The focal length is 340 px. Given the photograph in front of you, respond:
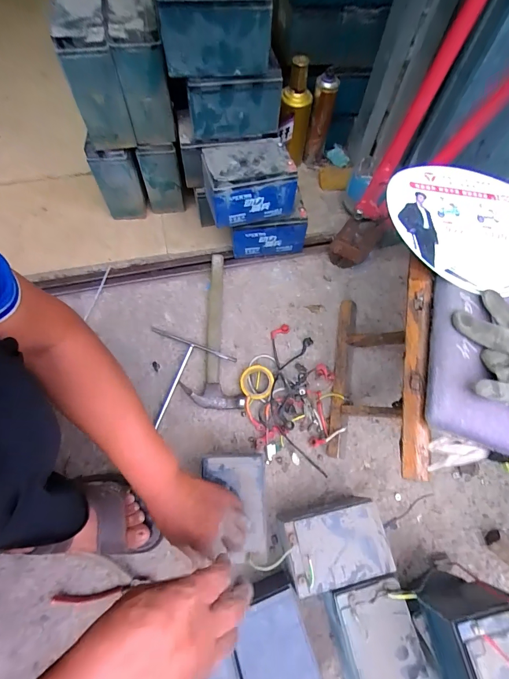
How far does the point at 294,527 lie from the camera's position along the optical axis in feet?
1.65

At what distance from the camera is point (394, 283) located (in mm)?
736

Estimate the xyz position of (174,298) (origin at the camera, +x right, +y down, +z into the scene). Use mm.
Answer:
(-168, -85, 703)

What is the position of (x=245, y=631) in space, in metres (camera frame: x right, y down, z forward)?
(-0.012, 0.393, 0.452)

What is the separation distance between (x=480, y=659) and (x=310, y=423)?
0.36m

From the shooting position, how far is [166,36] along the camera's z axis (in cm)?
47.0

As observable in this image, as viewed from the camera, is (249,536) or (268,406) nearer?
(249,536)

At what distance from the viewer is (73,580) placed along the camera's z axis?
545mm

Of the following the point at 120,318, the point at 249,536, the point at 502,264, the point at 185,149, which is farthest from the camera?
the point at 120,318

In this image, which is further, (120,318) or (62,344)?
(120,318)

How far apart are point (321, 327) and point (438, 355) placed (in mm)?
333

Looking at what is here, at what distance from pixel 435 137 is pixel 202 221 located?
464 mm

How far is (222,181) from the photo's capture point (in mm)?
556

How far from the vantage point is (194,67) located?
1.649 feet

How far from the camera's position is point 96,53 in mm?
481

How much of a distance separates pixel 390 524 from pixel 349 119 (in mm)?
924

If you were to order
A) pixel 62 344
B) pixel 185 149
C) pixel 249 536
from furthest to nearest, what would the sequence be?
pixel 185 149, pixel 249 536, pixel 62 344

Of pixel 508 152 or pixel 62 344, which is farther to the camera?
pixel 508 152

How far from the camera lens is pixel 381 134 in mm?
794

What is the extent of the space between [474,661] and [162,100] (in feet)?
2.89

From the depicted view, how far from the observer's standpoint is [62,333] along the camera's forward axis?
13.54 inches

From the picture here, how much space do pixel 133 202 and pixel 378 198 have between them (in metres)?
0.50

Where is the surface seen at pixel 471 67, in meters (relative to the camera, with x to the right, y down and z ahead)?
(0.298, -0.374, 0.462)
